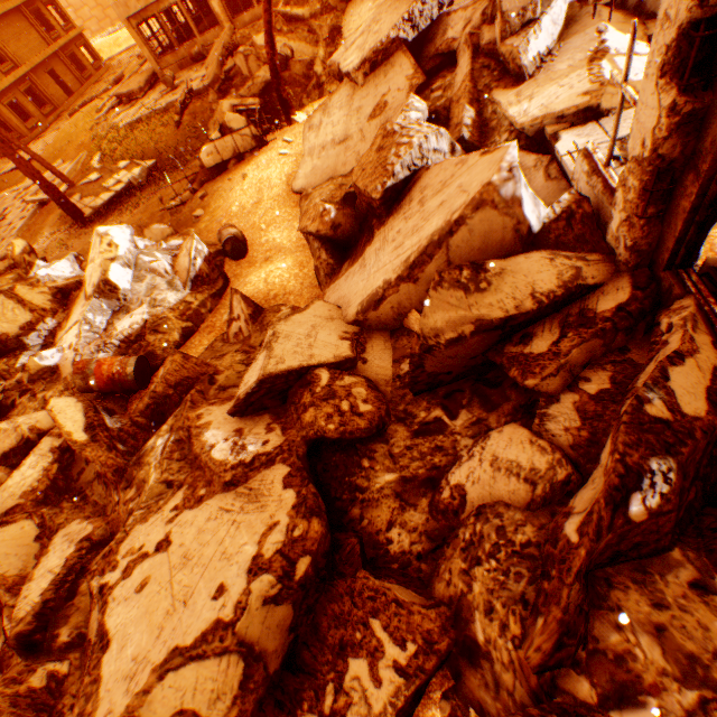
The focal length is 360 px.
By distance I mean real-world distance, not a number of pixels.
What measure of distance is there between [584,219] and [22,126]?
41451 millimetres

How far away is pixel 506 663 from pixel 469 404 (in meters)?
1.95

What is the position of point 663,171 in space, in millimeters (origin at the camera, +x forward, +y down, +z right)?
(2404, -1251, 2047)

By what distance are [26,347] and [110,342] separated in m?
2.57

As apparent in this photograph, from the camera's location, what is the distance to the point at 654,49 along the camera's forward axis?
2.07 m

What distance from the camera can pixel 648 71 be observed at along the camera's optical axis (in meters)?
2.16

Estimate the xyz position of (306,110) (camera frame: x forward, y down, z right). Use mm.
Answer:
(11898, -8236, -1729)

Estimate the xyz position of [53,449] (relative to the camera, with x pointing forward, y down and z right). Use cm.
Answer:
(465, 118, -396)

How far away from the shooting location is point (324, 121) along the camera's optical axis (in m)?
8.28

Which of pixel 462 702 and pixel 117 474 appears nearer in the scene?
pixel 462 702

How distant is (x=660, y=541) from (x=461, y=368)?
1.94 metres

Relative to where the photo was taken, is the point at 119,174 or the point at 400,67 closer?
the point at 400,67

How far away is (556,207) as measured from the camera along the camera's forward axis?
356 cm

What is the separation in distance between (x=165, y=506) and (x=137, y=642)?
1.30 metres

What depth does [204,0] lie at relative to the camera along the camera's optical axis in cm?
2536

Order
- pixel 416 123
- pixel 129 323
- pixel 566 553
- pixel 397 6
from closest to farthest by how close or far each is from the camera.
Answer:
pixel 566 553 → pixel 416 123 → pixel 129 323 → pixel 397 6

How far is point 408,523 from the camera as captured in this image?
119 inches

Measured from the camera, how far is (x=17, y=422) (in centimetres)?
517

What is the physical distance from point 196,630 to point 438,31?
10261mm

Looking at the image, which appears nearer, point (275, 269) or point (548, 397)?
point (548, 397)

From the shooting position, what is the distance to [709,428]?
198 centimetres

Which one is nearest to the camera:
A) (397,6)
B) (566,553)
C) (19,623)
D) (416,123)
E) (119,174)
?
(566,553)

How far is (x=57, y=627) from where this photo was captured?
2.67 m
